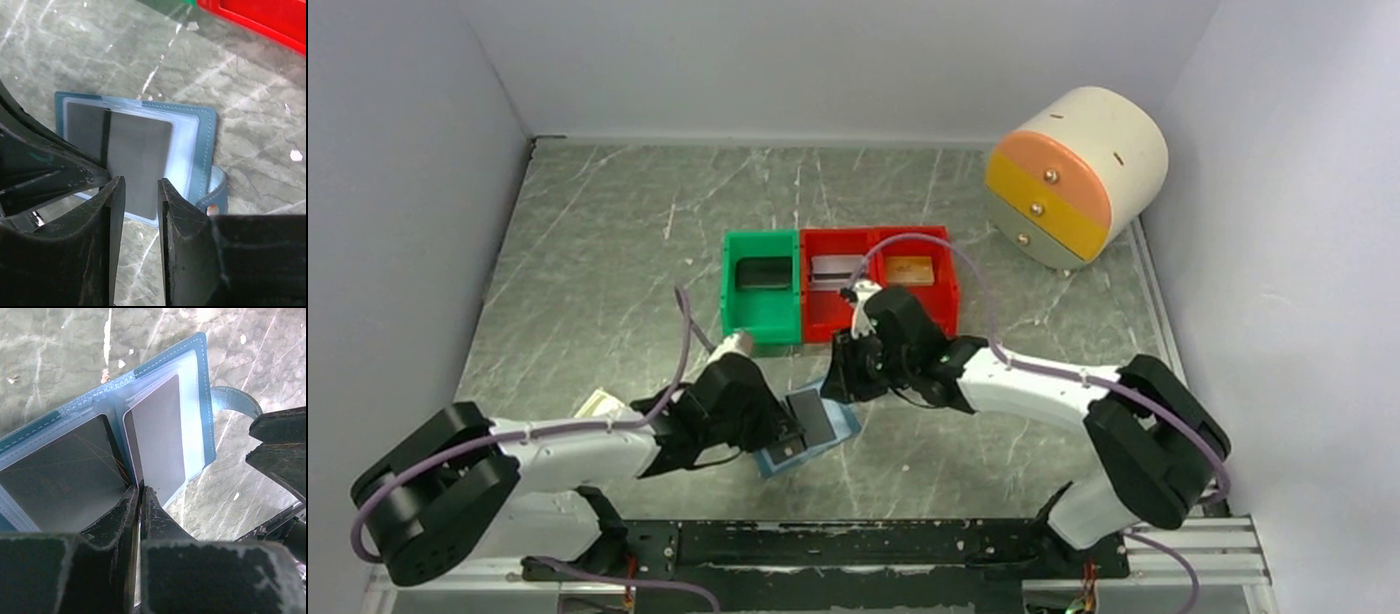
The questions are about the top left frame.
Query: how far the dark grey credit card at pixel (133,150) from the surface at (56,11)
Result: about 15.4 cm
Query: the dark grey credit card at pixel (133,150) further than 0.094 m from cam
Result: yes
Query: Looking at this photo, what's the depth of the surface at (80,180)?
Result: about 19.3 cm
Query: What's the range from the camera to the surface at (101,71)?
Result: about 22.1 cm
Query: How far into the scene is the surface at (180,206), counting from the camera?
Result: about 9.7 cm
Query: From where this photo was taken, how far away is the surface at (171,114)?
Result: about 19.4 cm
